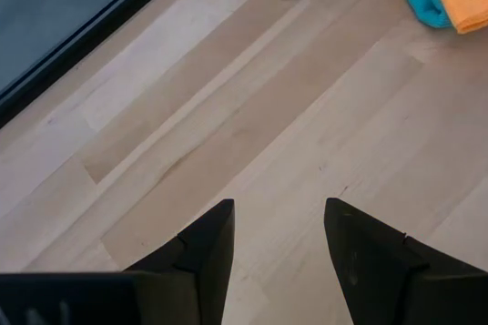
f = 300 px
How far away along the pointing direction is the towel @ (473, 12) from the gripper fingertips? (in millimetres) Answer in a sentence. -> The approach depth from the fingertips to the towel @ (473, 12) is about 164 millimetres.
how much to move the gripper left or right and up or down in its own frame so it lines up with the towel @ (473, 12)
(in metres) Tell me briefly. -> Move 0.167 metres to the right and 0.090 metres up.
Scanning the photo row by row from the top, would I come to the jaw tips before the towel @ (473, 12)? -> No.
